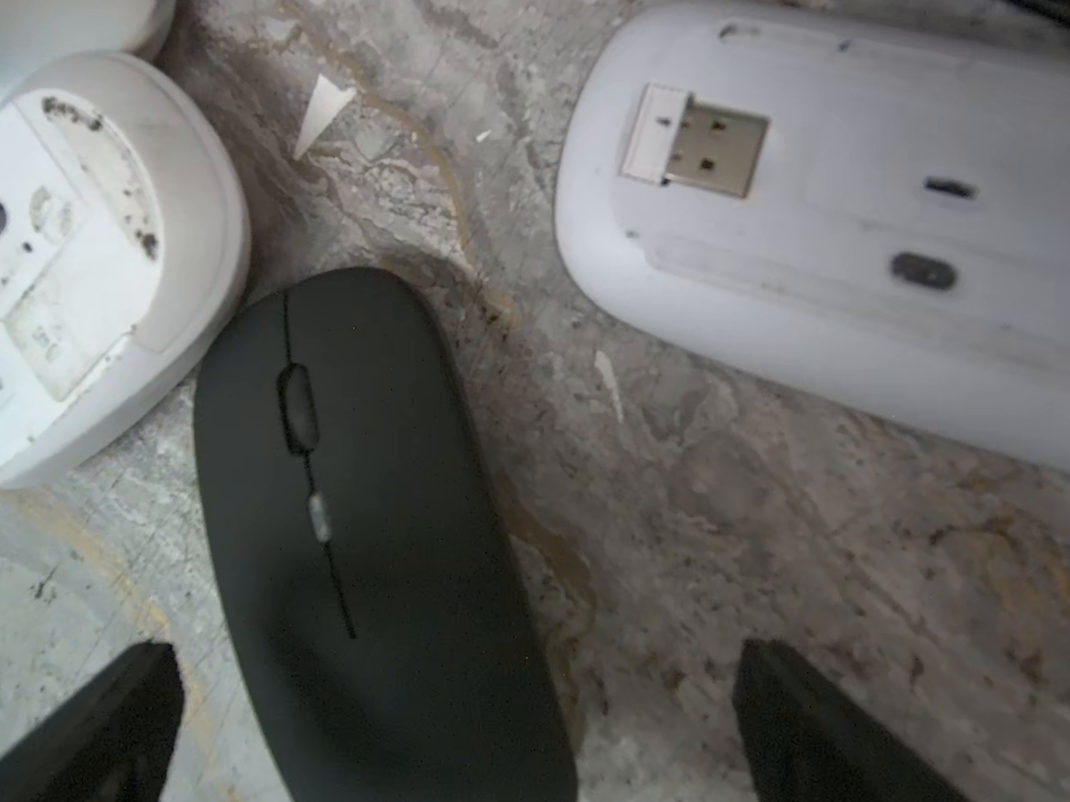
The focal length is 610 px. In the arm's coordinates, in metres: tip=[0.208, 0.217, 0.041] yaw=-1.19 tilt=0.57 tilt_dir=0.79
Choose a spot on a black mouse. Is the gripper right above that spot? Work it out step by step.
Black mouse: pixel (384, 642)
Spot straight below the gripper: (488, 637)
Gap right in the image ~ -0.019 m
Gap up in the image ~ -0.002 m
Image right, in the arm's axes = (cos(yaw), sin(yaw)) = (cos(-1.19), sin(-1.19)) = (0.372, -0.928)
Image up, in the arm's axes = (-sin(yaw), cos(yaw)) = (0.928, 0.372)
Move = gap right * image right + gap up * image up = -0.019 * (0.372, -0.928) + (-0.002) * (0.928, 0.372) = (-0.009, 0.017) m
Target = tip + move = (0.208, 0.217) + (-0.009, 0.017) = (0.199, 0.234) m
Distance to move = sqrt((-0.009)**2 + 0.017**2) = 0.019 m
Lined up (within 0.02 m)? 0.019 < 0.02, so yes
